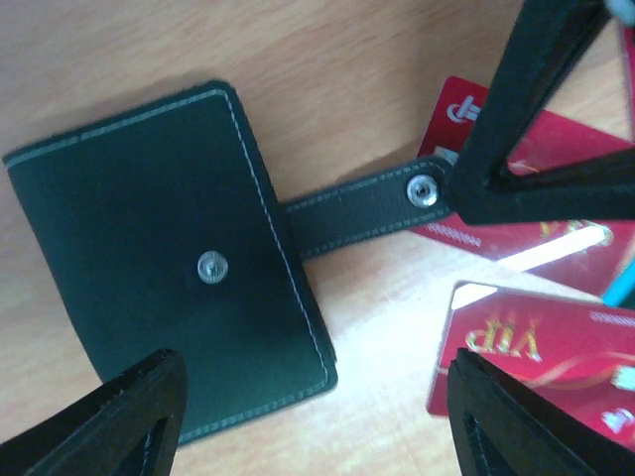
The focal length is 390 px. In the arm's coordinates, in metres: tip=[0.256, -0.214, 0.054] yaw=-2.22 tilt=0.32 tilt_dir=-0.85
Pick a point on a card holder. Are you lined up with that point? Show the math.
Card holder: pixel (169, 248)
Spot straight below the gripper: (311, 328)
Error right in the image: about -0.044 m
Error up in the image: about 0.027 m
Image right, in the arm's axes = (cos(yaw), sin(yaw)) = (cos(-2.22), sin(-2.22)) = (-0.605, -0.797)
Image up, in the arm's axes = (-sin(yaw), cos(yaw)) = (0.797, -0.605)
Move = error right * image right + error up * image up = -0.044 * (-0.605, -0.797) + 0.027 * (0.797, -0.605) = (0.048, 0.019) m
New position = tip + move = (0.256, -0.214) + (0.048, 0.019) = (0.304, -0.195) m
Length of the move = sqrt(0.048^2 + 0.019^2) = 0.052 m
Lined up (within 0.02 m)? 0.052 >= 0.02, so no
